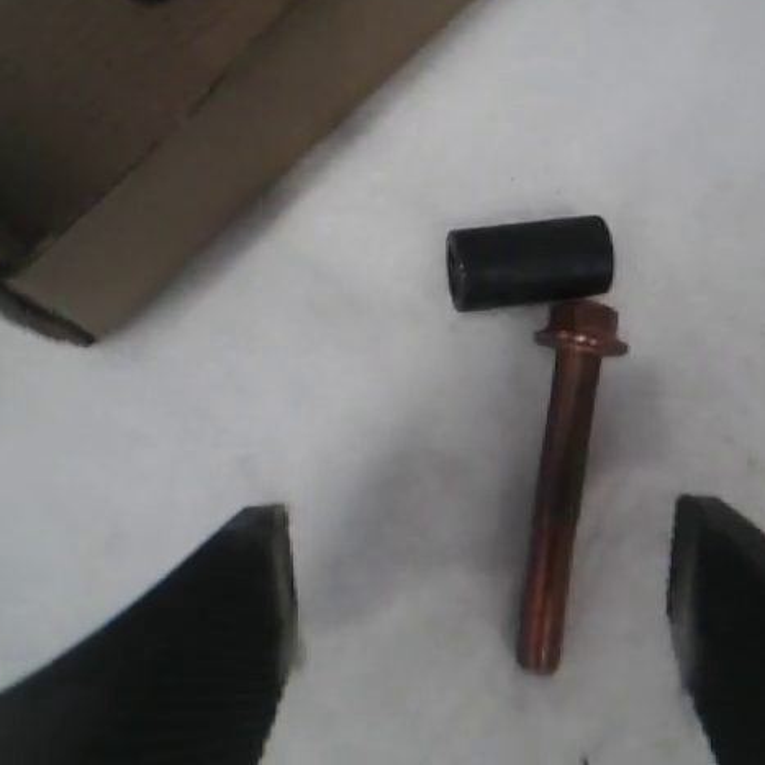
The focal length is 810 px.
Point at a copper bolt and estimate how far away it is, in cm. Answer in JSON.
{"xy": [582, 326], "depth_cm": 16.6}
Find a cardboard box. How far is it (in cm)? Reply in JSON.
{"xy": [117, 125], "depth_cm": 17.4}
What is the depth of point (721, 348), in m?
0.19
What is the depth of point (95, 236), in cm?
13.1
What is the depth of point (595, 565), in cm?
17.3
